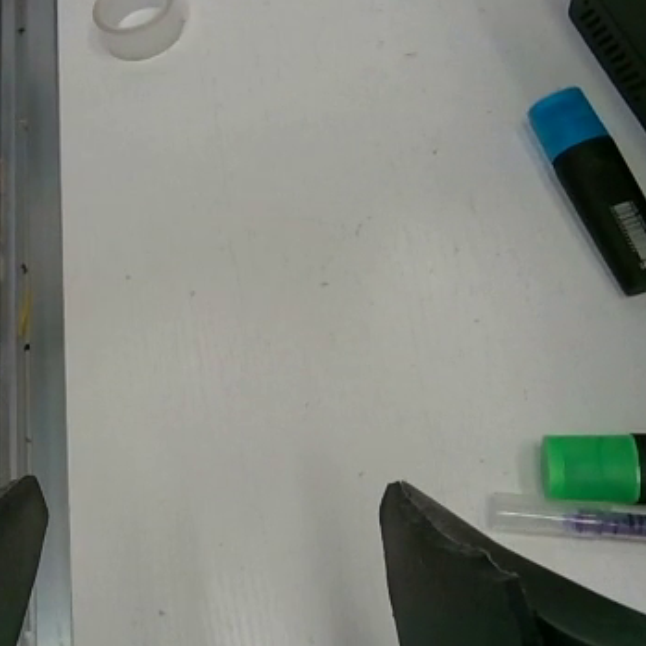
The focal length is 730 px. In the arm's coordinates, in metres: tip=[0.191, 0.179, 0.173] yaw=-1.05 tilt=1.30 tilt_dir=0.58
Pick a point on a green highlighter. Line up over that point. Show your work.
Green highlighter: pixel (621, 469)
Spot straight below the gripper: (305, 615)
Offset right in the image ≈ 0.123 m
Offset up in the image ≈ 0.047 m
Image right, in the arm's axes = (cos(yaw), sin(yaw)) = (cos(-1.05), sin(-1.05)) = (0.498, -0.867)
Image up, in the arm's axes = (-sin(yaw), cos(yaw)) = (0.867, 0.498)
Move = offset right × image right + offset up × image up = 0.123 × (0.498, -0.867) + 0.047 × (0.867, 0.498) = (0.102, -0.083) m
New position = tip + move = (0.191, 0.179) + (0.102, -0.083) = (0.293, 0.096) m
Distance to move = √(0.102² + (-0.083)²) = 0.132 m
Lined up before the move (within 0.02 m)? 0.132 ≥ 0.02, so no
